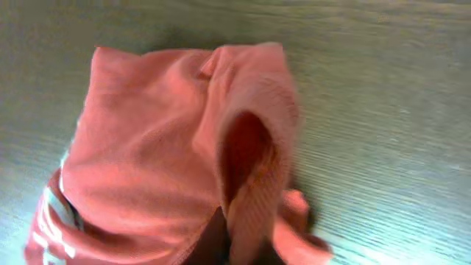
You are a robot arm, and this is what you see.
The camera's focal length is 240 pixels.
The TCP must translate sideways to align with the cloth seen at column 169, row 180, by 1.3 in to the left.
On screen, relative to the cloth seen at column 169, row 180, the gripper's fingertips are lower.
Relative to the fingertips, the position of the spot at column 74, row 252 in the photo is lower.
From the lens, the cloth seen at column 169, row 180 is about 4.7 in away.
